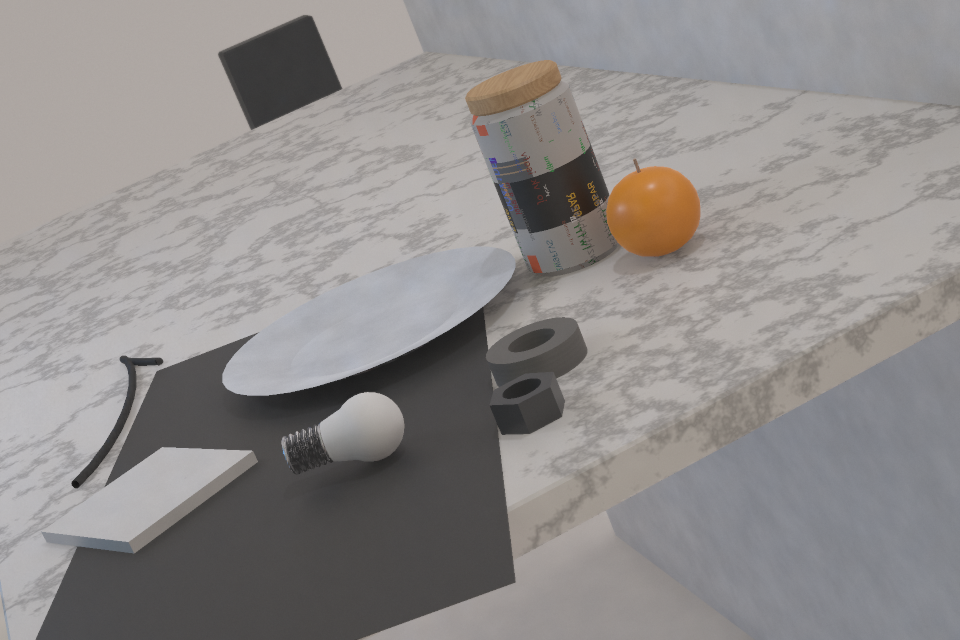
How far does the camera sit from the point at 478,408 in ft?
3.32

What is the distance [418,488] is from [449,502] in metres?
0.04

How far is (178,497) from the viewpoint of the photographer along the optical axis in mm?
1041

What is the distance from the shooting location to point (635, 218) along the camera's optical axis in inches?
44.12

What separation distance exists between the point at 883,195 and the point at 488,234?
0.39 m

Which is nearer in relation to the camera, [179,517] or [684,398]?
[684,398]

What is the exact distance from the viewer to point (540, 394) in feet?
3.09

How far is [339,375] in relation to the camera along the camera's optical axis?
1131 mm

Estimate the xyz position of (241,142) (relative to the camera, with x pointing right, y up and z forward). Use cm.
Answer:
(-34.0, 25.3, 230.6)

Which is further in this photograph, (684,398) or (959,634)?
(959,634)

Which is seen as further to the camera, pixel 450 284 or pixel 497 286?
pixel 450 284

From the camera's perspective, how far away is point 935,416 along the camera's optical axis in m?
1.47

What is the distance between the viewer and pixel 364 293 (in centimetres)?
130.7

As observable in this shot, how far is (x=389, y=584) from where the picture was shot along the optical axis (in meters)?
0.83

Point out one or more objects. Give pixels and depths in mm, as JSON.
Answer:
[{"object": "nut", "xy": [527, 403], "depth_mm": 941}, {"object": "tile", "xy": [149, 498], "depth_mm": 1060}]

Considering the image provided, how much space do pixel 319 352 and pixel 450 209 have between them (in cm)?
31.5

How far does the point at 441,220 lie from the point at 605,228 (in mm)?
316

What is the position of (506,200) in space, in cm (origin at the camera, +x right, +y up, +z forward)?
(1.9, 8.8, 118.9)
